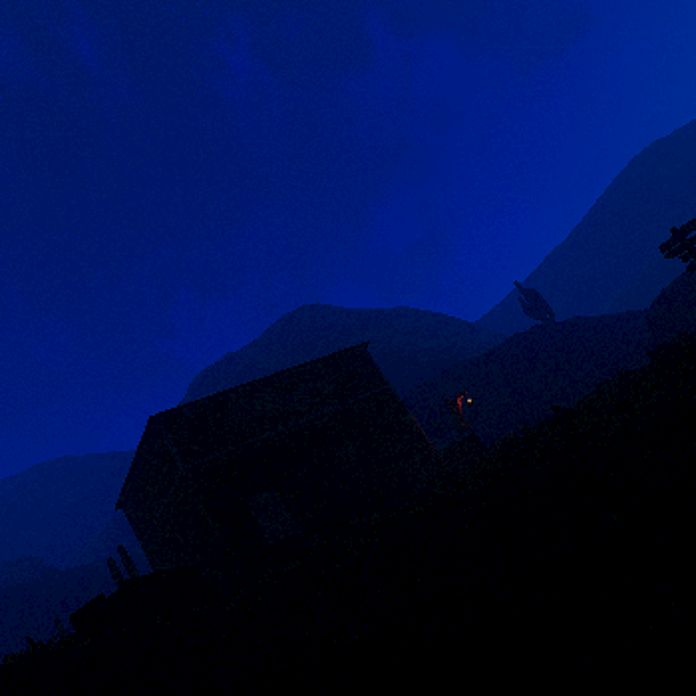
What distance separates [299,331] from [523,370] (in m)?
37.5

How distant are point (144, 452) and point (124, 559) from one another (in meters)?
5.22

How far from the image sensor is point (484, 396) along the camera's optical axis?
42.1 m

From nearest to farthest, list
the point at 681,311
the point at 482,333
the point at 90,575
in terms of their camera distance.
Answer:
the point at 681,311, the point at 90,575, the point at 482,333

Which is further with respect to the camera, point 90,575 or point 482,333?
point 482,333

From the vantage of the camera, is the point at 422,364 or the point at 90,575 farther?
the point at 422,364

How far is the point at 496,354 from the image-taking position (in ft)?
147

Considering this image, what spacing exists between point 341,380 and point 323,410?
184 cm

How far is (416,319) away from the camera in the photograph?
70.0 meters

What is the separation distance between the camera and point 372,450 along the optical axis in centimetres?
2476

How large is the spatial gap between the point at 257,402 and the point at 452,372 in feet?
77.8

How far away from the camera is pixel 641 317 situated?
4607 centimetres

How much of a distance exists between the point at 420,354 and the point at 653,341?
21273 mm

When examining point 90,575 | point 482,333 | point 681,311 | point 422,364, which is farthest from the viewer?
point 482,333

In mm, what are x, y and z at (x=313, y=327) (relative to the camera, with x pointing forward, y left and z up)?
(76016, 4293, 2368)

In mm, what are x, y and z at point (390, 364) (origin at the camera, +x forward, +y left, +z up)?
(57027, -3520, -1584)

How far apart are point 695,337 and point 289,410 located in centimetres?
1282

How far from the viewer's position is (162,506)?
75.7ft

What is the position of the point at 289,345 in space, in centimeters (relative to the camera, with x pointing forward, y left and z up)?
(7277, 681, 28)

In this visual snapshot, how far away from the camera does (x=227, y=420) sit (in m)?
22.6

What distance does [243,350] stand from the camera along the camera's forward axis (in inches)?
2967

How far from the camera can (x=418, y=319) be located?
70.1 meters
